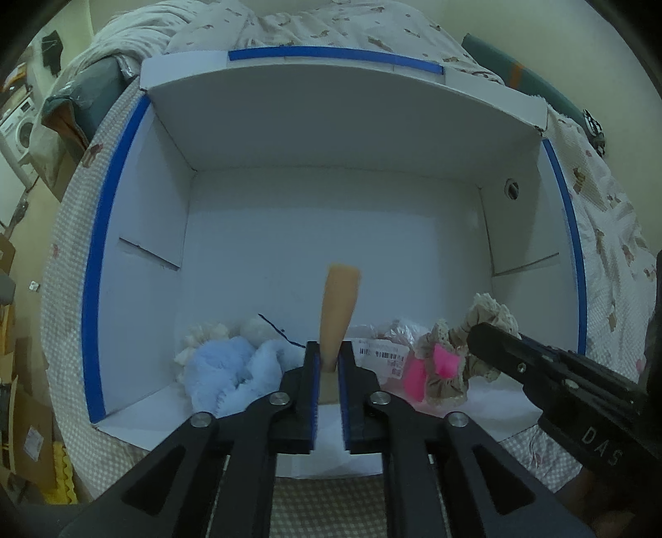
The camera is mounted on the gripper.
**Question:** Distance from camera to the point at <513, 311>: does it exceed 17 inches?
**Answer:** no

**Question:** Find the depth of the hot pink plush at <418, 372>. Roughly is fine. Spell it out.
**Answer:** seven inches

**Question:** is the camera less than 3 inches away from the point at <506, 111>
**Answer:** no

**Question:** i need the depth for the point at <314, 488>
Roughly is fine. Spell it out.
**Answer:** six inches

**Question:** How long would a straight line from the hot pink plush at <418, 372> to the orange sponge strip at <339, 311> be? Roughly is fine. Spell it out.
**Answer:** four inches

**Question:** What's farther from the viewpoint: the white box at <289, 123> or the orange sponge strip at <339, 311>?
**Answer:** the white box

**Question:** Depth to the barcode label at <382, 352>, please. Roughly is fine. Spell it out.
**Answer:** eight inches

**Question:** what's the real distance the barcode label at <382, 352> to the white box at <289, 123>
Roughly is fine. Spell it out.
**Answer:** eight inches

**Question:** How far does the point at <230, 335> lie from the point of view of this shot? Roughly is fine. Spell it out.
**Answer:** eight inches

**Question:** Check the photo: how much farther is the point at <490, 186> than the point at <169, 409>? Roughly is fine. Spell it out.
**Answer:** four inches

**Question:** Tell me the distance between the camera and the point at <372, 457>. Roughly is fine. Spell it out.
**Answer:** four inches

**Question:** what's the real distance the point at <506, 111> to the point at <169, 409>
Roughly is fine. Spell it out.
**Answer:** thirteen inches

